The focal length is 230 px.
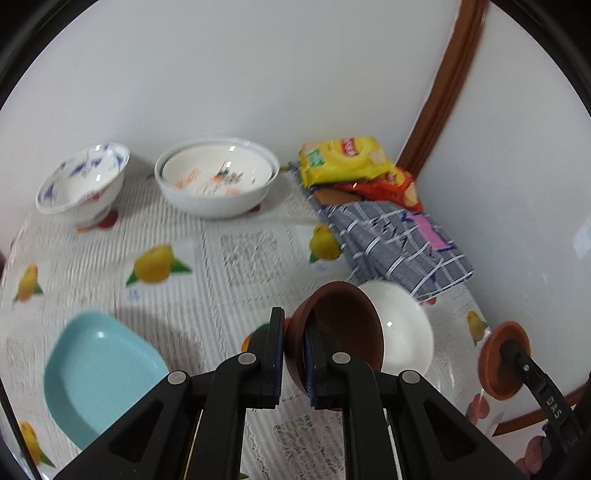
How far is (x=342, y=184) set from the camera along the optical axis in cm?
42.7

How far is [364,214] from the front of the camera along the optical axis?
0.353 meters

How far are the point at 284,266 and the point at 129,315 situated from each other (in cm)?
20.5

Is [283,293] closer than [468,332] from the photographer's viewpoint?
Yes

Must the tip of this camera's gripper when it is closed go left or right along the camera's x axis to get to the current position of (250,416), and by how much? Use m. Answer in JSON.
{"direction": "left", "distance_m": 0.040}

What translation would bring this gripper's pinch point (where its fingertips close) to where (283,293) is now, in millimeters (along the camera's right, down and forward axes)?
(-10, 9, 144)

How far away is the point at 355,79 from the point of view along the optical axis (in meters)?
0.356

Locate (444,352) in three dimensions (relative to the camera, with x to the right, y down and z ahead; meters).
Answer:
(0.231, 0.144, 0.267)

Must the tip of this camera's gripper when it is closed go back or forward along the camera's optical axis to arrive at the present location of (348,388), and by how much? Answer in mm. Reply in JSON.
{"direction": "back", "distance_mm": 69}

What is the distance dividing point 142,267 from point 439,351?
42.6 cm

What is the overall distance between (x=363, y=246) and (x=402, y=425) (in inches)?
10.49

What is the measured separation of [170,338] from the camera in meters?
0.202

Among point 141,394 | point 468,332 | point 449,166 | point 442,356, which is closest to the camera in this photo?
point 141,394

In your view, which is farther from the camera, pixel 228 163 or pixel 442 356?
pixel 228 163

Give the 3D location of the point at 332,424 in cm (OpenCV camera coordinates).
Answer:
(4.2, 17.2, 18.5)

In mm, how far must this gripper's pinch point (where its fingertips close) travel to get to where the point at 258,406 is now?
70

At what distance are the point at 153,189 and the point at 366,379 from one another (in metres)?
0.415

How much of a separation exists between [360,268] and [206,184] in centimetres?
28.2

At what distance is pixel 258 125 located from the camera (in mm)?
386

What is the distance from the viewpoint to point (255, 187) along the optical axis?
0.366m

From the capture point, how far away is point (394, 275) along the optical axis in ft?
0.873

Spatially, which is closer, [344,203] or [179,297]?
[179,297]

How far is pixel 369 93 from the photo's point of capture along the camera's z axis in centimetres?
39.1

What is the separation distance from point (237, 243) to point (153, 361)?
188 millimetres

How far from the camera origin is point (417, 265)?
326 mm

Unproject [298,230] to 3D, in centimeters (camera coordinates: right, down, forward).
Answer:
(1.0, -4.0, 34.2)

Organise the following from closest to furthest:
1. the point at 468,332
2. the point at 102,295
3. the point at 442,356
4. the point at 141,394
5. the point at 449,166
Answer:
the point at 141,394, the point at 102,295, the point at 442,356, the point at 468,332, the point at 449,166
